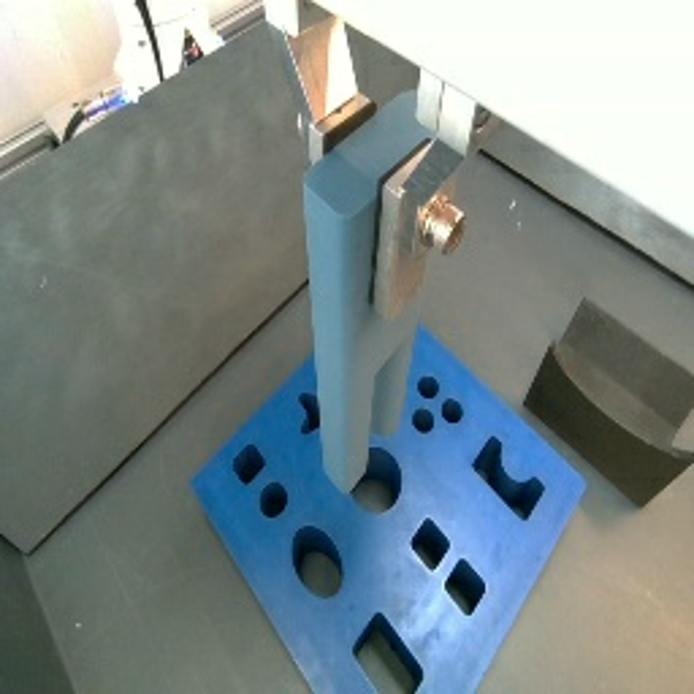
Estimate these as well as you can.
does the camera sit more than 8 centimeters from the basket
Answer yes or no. basket not visible
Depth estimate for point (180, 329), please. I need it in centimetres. 42.9
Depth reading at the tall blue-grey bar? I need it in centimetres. 14.4
